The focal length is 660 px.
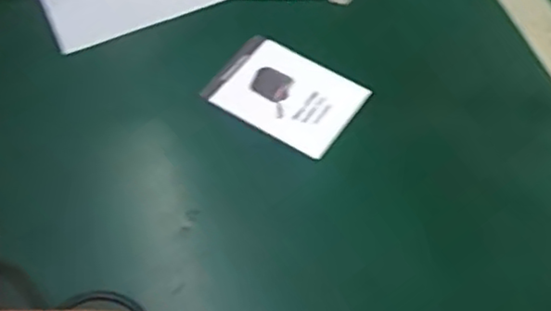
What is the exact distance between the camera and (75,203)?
0.426 meters

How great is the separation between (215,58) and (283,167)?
0.353ft

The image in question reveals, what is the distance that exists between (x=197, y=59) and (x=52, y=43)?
109mm

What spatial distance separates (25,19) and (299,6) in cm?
21.0

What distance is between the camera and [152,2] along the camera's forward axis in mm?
520

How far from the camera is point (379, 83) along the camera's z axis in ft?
1.575

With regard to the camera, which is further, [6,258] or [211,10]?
[211,10]

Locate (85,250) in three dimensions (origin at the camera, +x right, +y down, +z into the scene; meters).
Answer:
(-0.112, 0.056, 0.408)

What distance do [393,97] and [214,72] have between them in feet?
0.431

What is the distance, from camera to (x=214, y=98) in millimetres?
469

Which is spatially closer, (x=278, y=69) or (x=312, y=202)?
(x=312, y=202)

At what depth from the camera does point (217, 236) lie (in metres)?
0.419

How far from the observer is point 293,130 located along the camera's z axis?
45.7cm

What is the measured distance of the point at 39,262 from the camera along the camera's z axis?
0.405 metres

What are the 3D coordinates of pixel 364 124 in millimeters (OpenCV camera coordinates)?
(62, -21, 457)

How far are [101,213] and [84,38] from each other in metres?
0.153

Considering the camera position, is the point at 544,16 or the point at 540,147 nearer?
the point at 540,147

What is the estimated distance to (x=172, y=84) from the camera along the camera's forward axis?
47.4cm

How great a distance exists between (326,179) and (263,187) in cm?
4.2

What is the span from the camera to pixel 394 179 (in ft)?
1.433

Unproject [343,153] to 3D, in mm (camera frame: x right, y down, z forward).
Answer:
(46, -1, 446)
